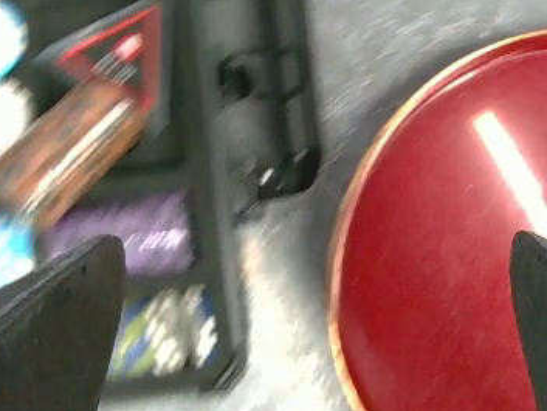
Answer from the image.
3D dist point column 279, row 267 to point column 130, row 264: 10.0 centimetres
viewer distance to point column 130, row 264: 34.2 centimetres
more remote of point column 14, row 390 and point column 112, row 273: point column 112, row 273
Euclidean distance point column 14, row 390 to point column 254, row 231: 30.6 centimetres
range to point column 165, row 121: 35.4 centimetres
point column 279, row 267 z-depth: 40.8 centimetres
distance camera to point column 254, row 231: 40.5 centimetres
